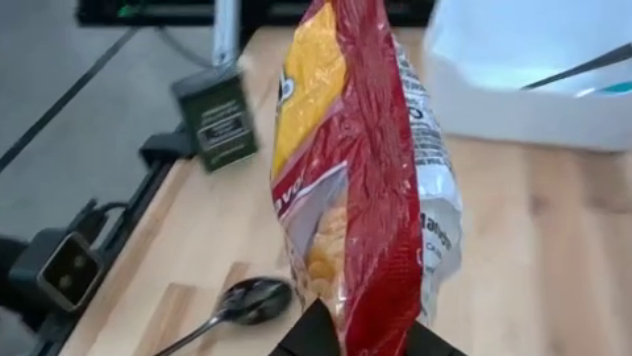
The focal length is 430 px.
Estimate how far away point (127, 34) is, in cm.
240.6
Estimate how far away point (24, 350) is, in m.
1.15
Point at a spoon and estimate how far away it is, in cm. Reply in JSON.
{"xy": [254, 301], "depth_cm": 29.4}
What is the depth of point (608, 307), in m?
0.28
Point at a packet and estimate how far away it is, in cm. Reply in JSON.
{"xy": [365, 193], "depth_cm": 7.9}
